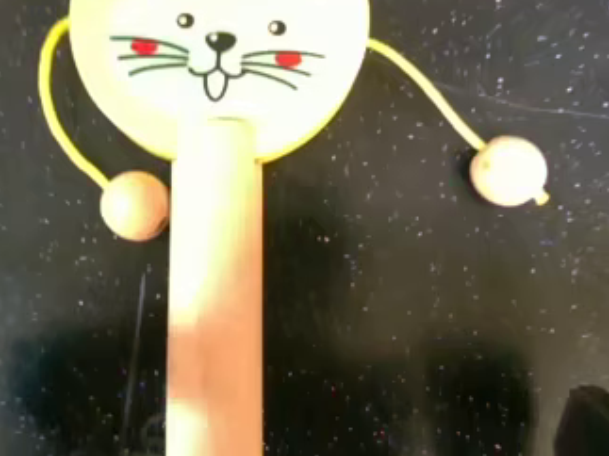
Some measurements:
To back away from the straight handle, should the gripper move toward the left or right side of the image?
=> right
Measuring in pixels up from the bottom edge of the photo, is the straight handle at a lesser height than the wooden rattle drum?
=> yes
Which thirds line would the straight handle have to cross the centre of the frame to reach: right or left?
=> right
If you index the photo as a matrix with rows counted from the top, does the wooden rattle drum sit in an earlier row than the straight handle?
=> yes
